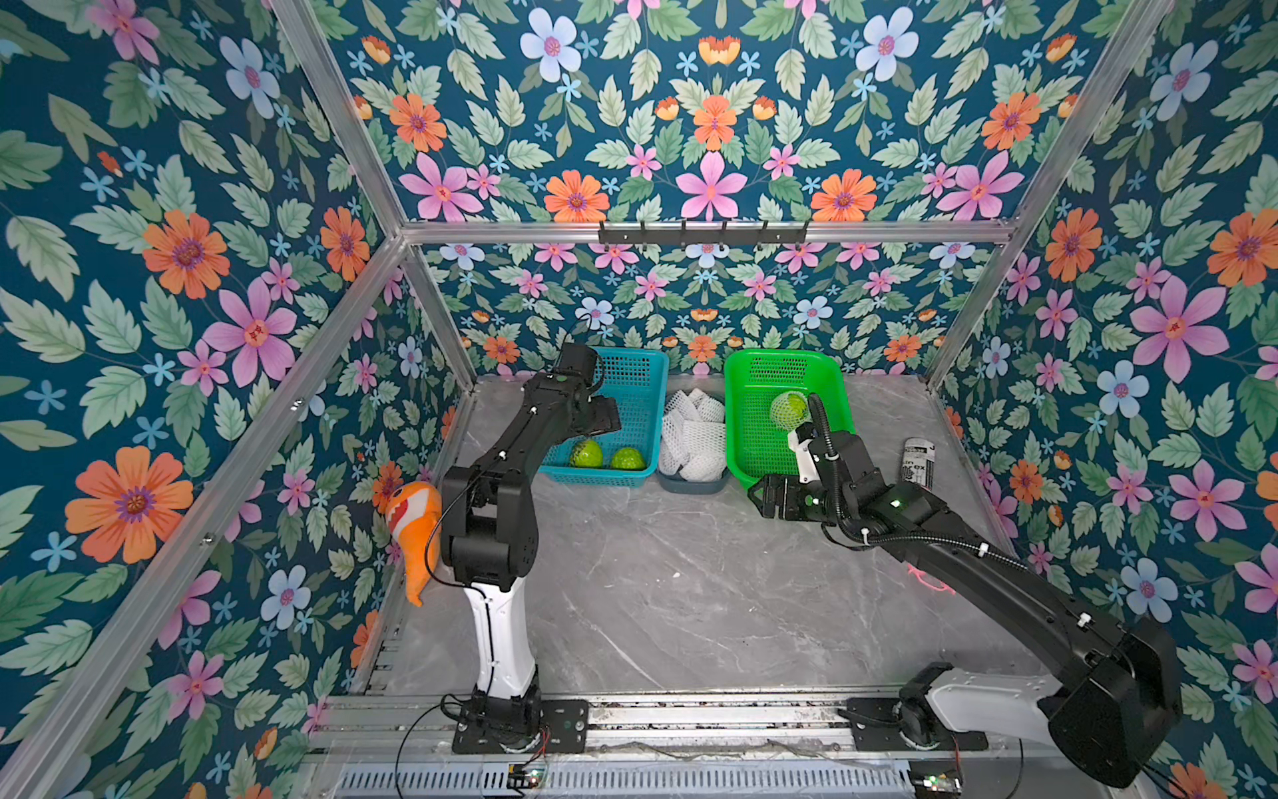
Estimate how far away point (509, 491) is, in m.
0.529
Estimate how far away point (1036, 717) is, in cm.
48.4
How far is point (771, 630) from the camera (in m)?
0.846
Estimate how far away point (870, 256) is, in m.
1.010
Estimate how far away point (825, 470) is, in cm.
61.4
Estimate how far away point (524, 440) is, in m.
0.602
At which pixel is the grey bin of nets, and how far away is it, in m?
(669, 484), 1.011 m
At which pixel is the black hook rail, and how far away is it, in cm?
(683, 235), 93.5 cm
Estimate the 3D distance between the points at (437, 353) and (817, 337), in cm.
89.8
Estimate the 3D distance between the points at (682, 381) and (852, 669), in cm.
71.3
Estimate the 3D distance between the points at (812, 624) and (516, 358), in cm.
89.7
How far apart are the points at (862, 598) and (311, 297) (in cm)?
104.4
